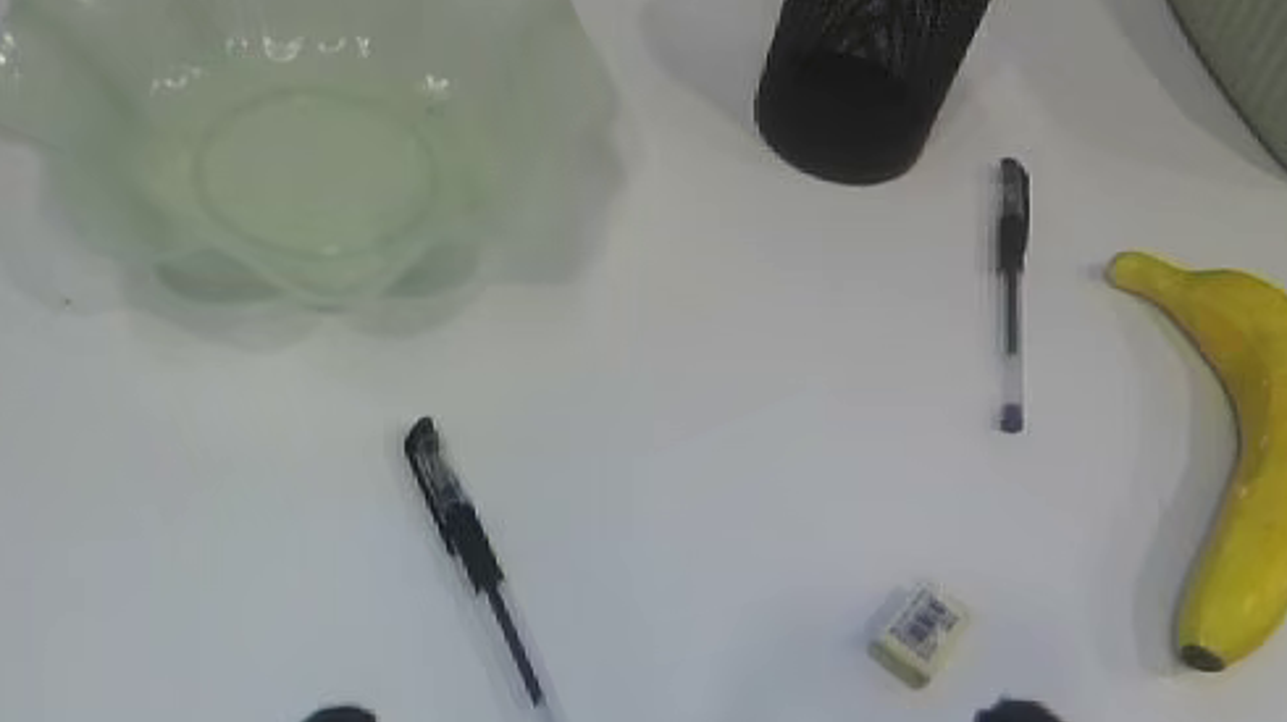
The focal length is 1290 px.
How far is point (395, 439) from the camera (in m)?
0.45
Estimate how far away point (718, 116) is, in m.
0.58
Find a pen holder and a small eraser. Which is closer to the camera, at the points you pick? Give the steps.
Pen holder: pixel (896, 1), depth ≈ 49.0 cm
Small eraser: pixel (925, 618), depth ≈ 43.9 cm
Compare the depths: 43.9 < 49.0
Answer: small eraser
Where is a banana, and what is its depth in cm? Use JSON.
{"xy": [1269, 353], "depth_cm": 50.7}
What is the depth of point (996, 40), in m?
0.64
